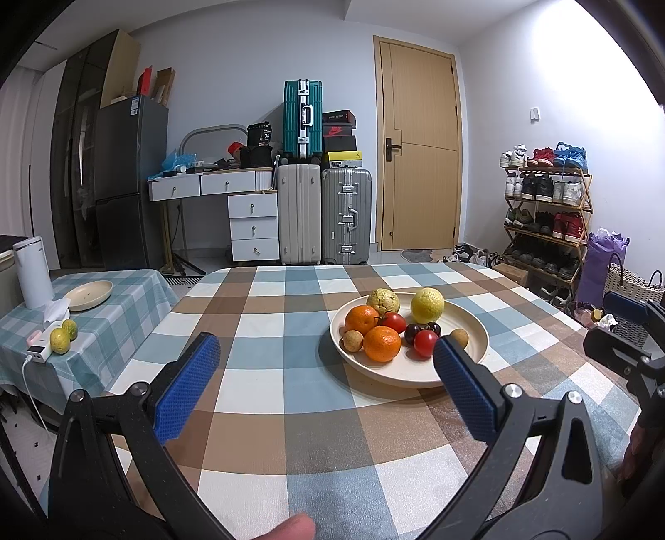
Operator: What's the depth to the spot at pixel column 224, row 290 in m? Digits only.
Robot: 0.45
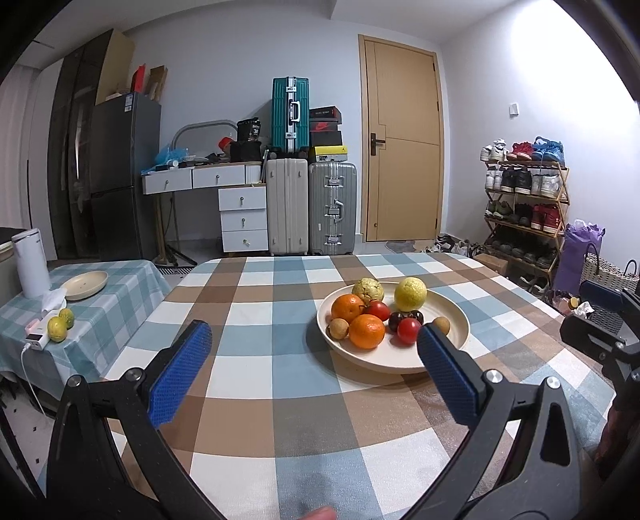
Operator: What's the depth to the spot at pixel column 131, row 226 in m? Digits only.
Robot: 1.55
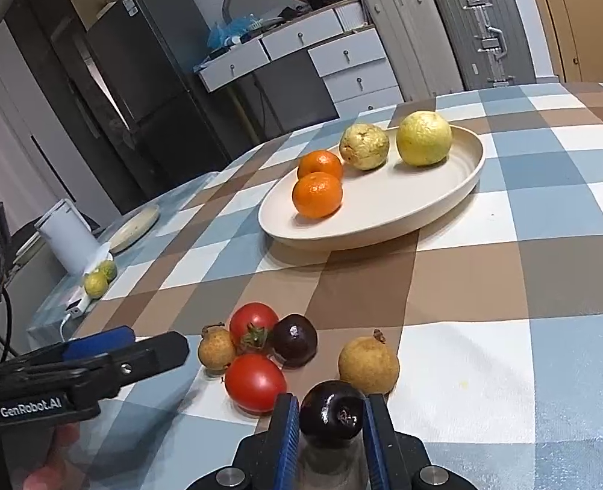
Operator: What's the depth to the spot at pixel column 377, row 281 in m? Digits only.
Robot: 0.22
